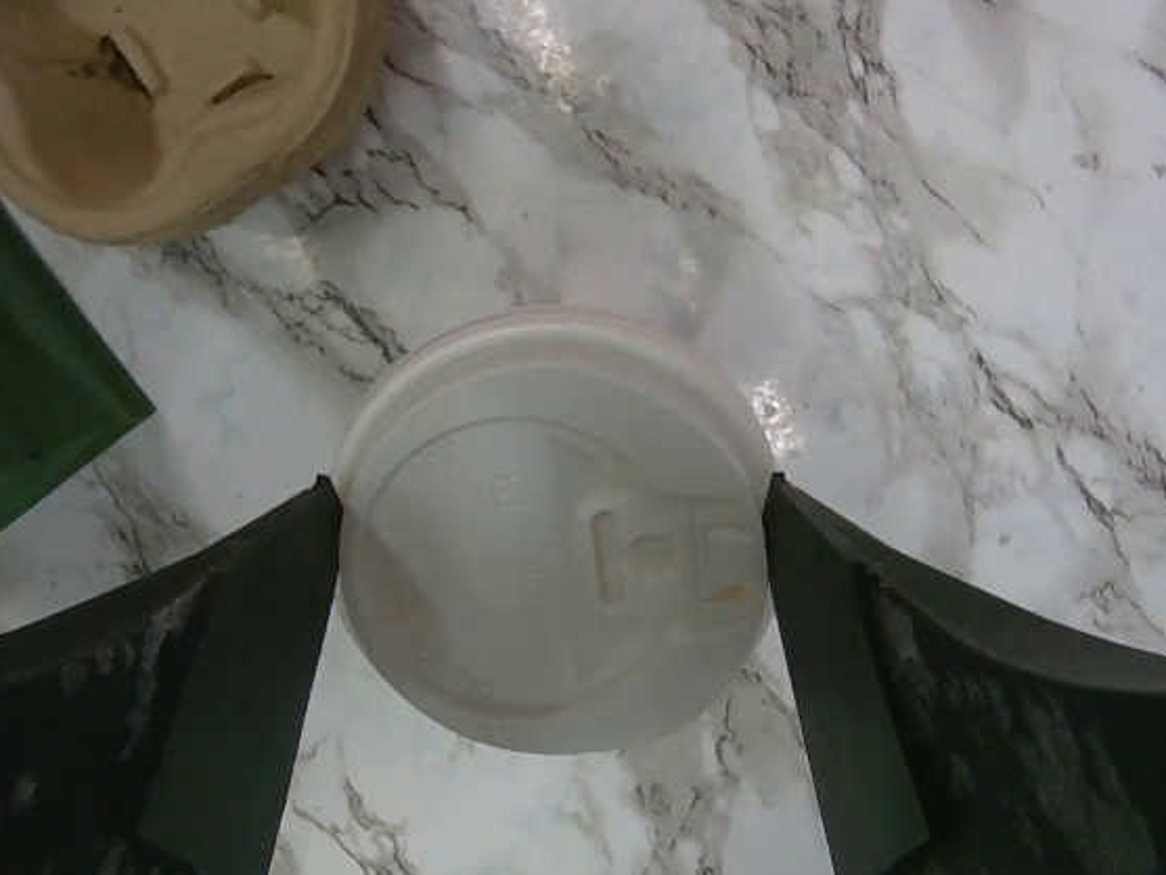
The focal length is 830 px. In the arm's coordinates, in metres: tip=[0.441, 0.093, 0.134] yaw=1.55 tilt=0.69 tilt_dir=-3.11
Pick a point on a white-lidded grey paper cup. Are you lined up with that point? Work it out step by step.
White-lidded grey paper cup: at (539, 526)
Where the gripper would land if it went straight down: (549, 510)
Offset right in the picture ≈ -0.002 m
Offset up in the picture ≈ -0.002 m
Picture right, in the arm's axes = (cos(yaw), sin(yaw)) = (cos(1.55), sin(1.55)) = (0.021, 1.000)
Picture up, in the arm's axes = (-sin(yaw), cos(yaw)) = (-1.000, 0.021)
Move = offset right · picture right + offset up · picture up = -0.002 · (0.021, 1.000) + (-0.002) · (-1.000, 0.021) = (0.002, -0.002) m
New position = tip + move = (0.441, 0.093) + (0.002, -0.002) = (0.443, 0.091) m
Distance to move = √(0.002² + (-0.002)²) = 0.003 m
Lined up (within 0.02 m)? 0.003 < 0.02, so yes
